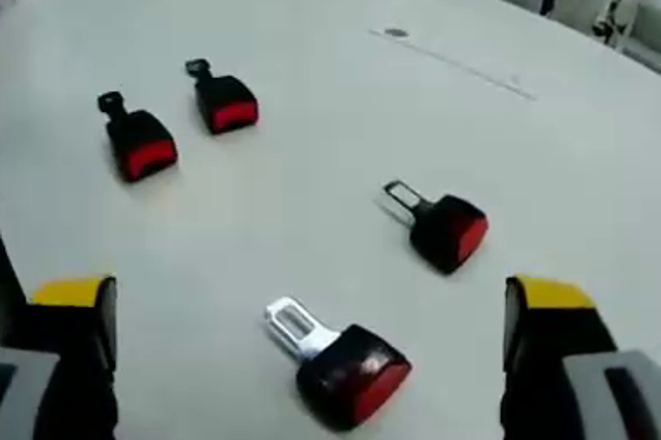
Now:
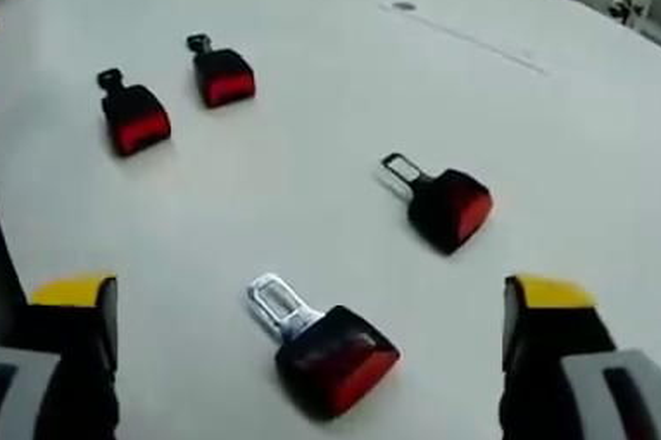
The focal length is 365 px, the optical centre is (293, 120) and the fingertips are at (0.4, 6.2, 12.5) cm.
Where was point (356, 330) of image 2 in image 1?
[371, 346]
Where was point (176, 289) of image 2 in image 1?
[193, 312]
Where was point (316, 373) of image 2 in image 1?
[338, 389]
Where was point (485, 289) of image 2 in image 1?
[484, 304]
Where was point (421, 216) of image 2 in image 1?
[422, 239]
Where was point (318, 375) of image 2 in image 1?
[339, 391]
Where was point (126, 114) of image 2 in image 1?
[133, 140]
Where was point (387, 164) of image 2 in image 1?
[389, 191]
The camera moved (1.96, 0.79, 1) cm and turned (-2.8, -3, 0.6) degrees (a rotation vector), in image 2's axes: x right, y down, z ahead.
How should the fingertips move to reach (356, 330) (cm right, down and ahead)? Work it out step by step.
In image 1: (371, 346)
Lens distortion: too large to triangulate
Estimated depth ~ 15.4 cm
Right of the camera ~ 3.0 cm
Down from the camera ~ 10.2 cm
From the fingertips = (right, down, depth) - fingertips = (3.0, 10.2, 15.4) - (0.4, 6.2, 12.5) = (2.6, 4.0, 2.9) cm
Between the fingers? no
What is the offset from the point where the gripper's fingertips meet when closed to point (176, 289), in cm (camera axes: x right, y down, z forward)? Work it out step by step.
In image 1: (193, 312)
Lens distortion: significant, but it mostly cancels in the depth
Without the rotation = (193, 312) rotated by (2.8, 3, -0.6) degrees = (217, 288)
Parallax in x = 217 - 176 = 41 px
Pixels from centre = 217 - 293 = -76 px
Depth = (focal length * move right - pixels from centre * move ahead) / parallax = (365 * 1.96 - (-76) * 1) / 41 = (715.4 - (-76)) / 41 = 791.4 / 41 = 19.3 cm
Right of the camera ~ -7.0 cm
Down from the camera ~ 10.1 cm
From the fingertips = (right, down, depth) - fingertips = (-7.0, 10.1, 19.3) - (0.4, 6.2, 12.5) = (-7.4, 3.9, 6.8) cm
Between the fingers? no
